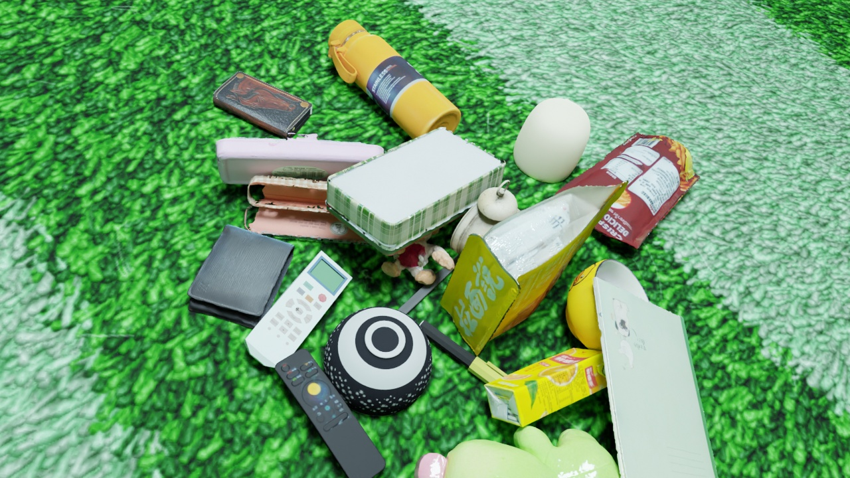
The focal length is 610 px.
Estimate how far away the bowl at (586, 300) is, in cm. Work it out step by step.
Edges: (631, 270), (571, 332)
Real size parallel to the image plane ≈ 10.3 cm
Size in the image = √((631 − 571)² + (332 − 270)²) = 86 px
Distance from the camera = focal length × real size ÷ size in the image = 610 × 10.3 ÷ 86 = 73.1 cm
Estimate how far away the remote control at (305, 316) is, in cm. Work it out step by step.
Edges: (338, 264), (256, 360)
Real size parallel to the image plane ≈ 14.1 cm
Size in the image = √((338 − 256)² + (360 − 264)²) = 126 px
Distance from the camera = focal length × real size ÷ size in the image = 610 × 14.1 ÷ 126 = 68.3 cm
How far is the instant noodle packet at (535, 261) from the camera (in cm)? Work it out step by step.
Edges: (603, 186), (477, 353)
Real size parallel to the image plane ≈ 24.6 cm
Size in the image = √((603 − 477)² + (353 − 186)²) = 209 px
Distance from the camera = focal length × real size ÷ size in the image = 610 × 24.6 ÷ 209 = 71.8 cm
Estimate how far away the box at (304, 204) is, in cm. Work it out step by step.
Edges: (248, 227), (360, 237)
Real size parallel to the image plane ≈ 13.9 cm
Size in the image = √((360 − 248)² + (237 − 227)²) = 112 px
Distance from the camera = focal length × real size ÷ size in the image = 610 × 13.9 ÷ 112 = 75.7 cm
